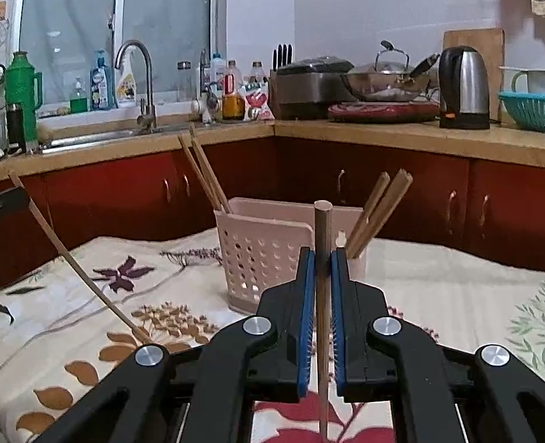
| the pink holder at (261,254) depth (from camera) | 41.5cm |
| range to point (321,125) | 103.7cm |
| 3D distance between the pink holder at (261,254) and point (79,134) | 123.1cm |
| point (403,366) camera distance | 6.5cm |
